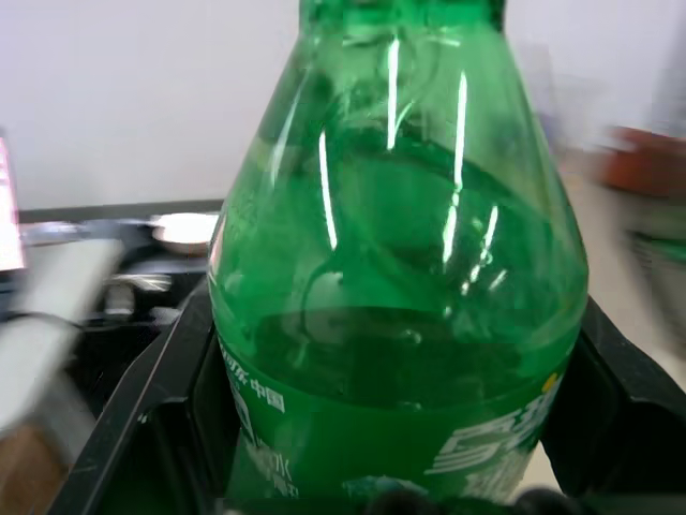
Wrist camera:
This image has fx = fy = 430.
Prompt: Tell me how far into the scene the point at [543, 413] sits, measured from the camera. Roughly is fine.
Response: Approximately 6 centimeters

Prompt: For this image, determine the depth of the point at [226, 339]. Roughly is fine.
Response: Approximately 6 centimeters

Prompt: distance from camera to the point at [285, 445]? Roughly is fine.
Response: Approximately 6 centimeters

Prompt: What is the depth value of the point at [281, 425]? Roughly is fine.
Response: Approximately 6 centimeters

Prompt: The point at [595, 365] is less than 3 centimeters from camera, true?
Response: No

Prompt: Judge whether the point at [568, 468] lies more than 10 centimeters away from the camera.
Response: No

